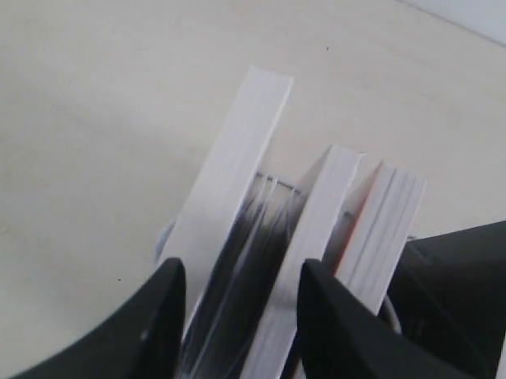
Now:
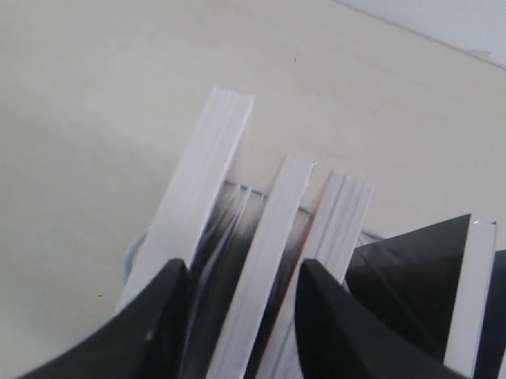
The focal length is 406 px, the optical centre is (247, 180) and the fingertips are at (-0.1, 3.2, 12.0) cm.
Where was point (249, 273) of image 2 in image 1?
[289, 268]
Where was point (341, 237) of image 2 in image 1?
[389, 235]
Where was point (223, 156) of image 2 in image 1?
[258, 142]
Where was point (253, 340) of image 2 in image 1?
[290, 342]
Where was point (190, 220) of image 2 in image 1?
[221, 212]
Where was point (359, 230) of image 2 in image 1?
[409, 229]
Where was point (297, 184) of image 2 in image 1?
[343, 176]
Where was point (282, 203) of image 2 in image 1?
[327, 196]
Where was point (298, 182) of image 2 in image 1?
[344, 173]
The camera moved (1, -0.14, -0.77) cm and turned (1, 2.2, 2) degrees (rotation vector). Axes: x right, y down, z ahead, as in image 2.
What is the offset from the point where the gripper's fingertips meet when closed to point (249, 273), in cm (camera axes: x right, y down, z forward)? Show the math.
Same point in image 1: (289, 268)
Lens distortion: small
Without the rotation = (289, 268) rotated by (-1, -2.2, -2) degrees = (277, 274)
Shift in x = 277 - 249 = 28 px
Pixels from centre = 277 - 247 = 30 px
Depth = (focal length * move right - pixels from centre * move ahead) / shift = (406 * 1 - 30 * (-0.77)) / 28 = (406 - (-23.1)) / 28 = 429.1 / 28 = 15.3 cm
Right of the camera = (x - centre x) * depth / focal length = (249 - 247) * 15.3 / 406 = 0.1 cm
Down from the camera = (y - centre y) * depth / focal length = (273 - 180) * 15.3 / 406 = 3.5 cm
From the fingertips = (right, down, depth) - fingertips = (0.1, 3.5, 15.3) - (-0.1, 3.2, 12.0) = (0.2, 0.3, 3.3) cm
Between the fingers? no
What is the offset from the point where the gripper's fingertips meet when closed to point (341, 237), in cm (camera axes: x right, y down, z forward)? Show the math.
Same point in image 1: (389, 235)
Lens distortion: small
Without the rotation = (389, 235) rotated by (-1, -2.2, -2) degrees = (374, 237)
Shift in x = 374 - 341 = 33 px
Pixels from centre = 374 - 247 = 127 px
Depth = (focal length * move right - pixels from centre * move ahead) / shift = (406 * 1 - 127 * (-0.77)) / 33 = (406 - (-97.79)) / 33 = 503.79 / 33 = 15.3 cm
Right of the camera = (x - centre x) * depth / focal length = (341 - 247) * 15.3 / 406 = 3.5 cm
Down from the camera = (y - centre y) * depth / focal length = (237 - 180) * 15.3 / 406 = 2.1 cm
From the fingertips = (right, down, depth) - fingertips = (3.5, 2.1, 15.3) - (-0.1, 3.2, 12.0) = (3.6, -1.1, 3.3) cm
Between the fingers? no
